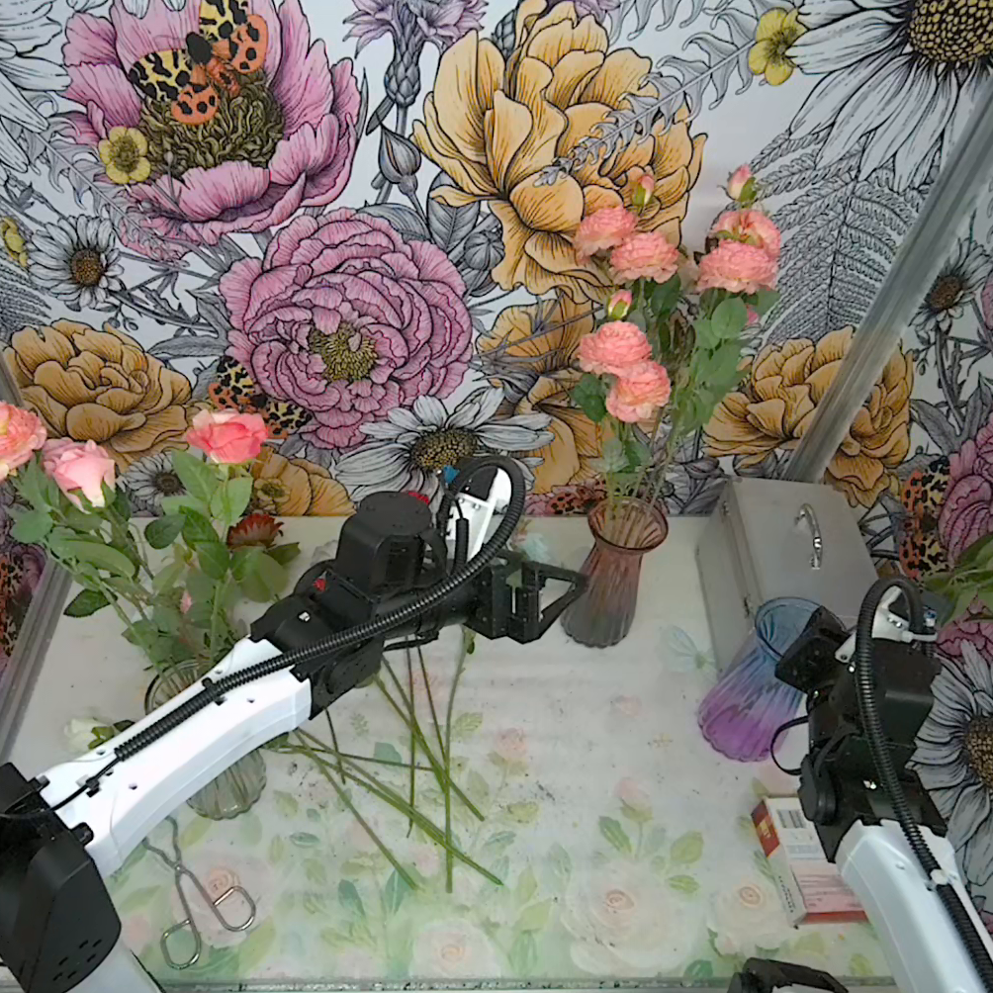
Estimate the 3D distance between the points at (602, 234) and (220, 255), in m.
0.464
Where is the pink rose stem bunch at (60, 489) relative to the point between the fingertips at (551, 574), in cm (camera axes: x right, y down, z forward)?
-44.3, -7.5, -3.6
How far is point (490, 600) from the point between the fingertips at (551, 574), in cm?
11.0
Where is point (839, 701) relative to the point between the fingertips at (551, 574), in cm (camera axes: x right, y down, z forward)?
22.2, 10.8, -7.9
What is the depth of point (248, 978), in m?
0.807
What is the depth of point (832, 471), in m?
1.135
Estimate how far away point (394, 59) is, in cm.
78.8
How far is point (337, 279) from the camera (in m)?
0.963
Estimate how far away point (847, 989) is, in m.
0.652
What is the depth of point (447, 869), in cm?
87.7
